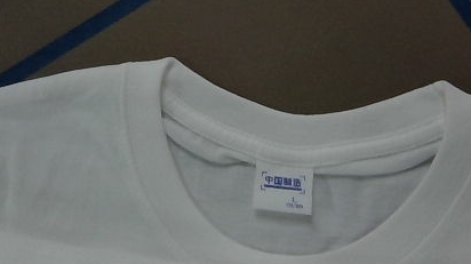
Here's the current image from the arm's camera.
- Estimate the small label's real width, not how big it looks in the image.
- 3.0cm
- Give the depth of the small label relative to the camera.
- 27.5cm
